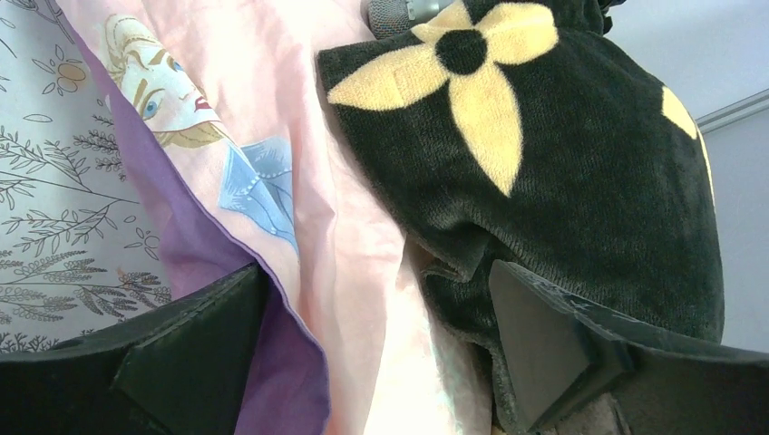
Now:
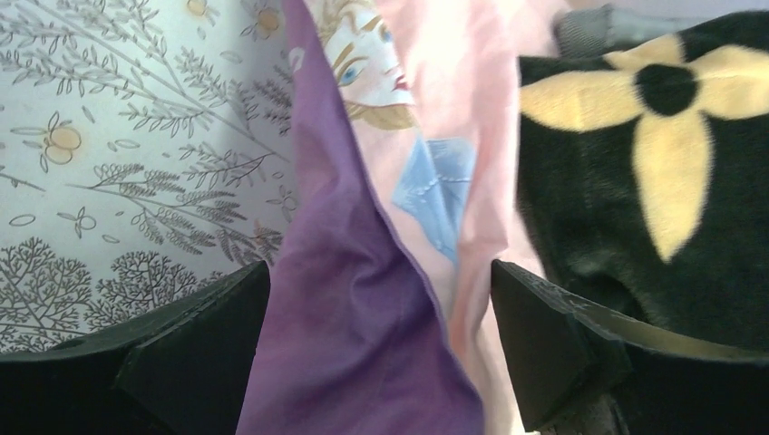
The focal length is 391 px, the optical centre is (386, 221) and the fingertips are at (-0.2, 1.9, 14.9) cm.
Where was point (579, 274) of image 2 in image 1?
[443, 229]
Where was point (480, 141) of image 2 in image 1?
[291, 134]
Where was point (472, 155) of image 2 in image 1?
[288, 148]
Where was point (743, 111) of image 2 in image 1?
[527, 55]
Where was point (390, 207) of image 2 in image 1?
[218, 211]
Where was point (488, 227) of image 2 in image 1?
[313, 203]
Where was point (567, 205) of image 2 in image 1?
[414, 173]
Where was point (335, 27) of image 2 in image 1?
[125, 68]
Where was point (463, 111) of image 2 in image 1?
[272, 111]
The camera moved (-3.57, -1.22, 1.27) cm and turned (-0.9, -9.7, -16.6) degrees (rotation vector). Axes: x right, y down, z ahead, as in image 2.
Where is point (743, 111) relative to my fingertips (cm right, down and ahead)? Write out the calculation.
Same point in image 1: (527, 55)
Lens distortion: small
Corrected for the turn = (527, 55) rotated by (0.9, 9.7, 16.6) degrees = (656, 94)
Parallax in x = 656 - 743 = -87 px
Pixels from centre = 656 - 386 = 270 px
Depth = (focal length × move right - pixels from centre × move ahead) / parallax = (391 × (-3.57) - 270 × 1.27) / (-87) = (-1395.87 - 342.9) / (-87) = -1738.77 / (-87) = 20.0 cm
Right of the camera ≈ 18.5 cm
Down from the camera ≈ -5.7 cm
From the fingertips = (right, down, depth) - fingertips = (18.5, -5.7, 20.0) - (-0.2, 1.9, 14.9) = (18.7, -7.6, 5.1) cm
Would closing now pinch that exact spot? no
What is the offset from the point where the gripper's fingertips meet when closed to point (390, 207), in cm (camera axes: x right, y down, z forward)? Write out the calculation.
Same point in image 1: (218, 211)
Lens distortion: small
Corrected for the turn = (218, 211) rotated by (0.9, 9.7, 16.6) degrees = (301, 170)
Parallax in x = 301 - 390 = -89 px
Pixels from centre = 301 - 386 = -85 px
Depth = (focal length × move right - pixels from centre × move ahead) / parallax = (391 × (-3.57) - (-85) × 1.27) / (-89) = (-1395.87 - (-107.95)) / (-89) = -1287.92 / (-89) = 14.5 cm
Right of the camera = (x - centre x) × depth / focal length = (390 - 386) × 14.5 / 391 = 0.1 cm
Down from the camera = (y - centre y) × depth / focal length = (207 - 221) × 14.5 / 391 = -0.5 cm
From the fingertips = (right, down, depth) - fingertips = (0.1, -0.5, 14.5) - (-0.2, 1.9, 14.9) = (0.3, -2.4, -0.4) cm
Would closing now pinch that exact spot? no
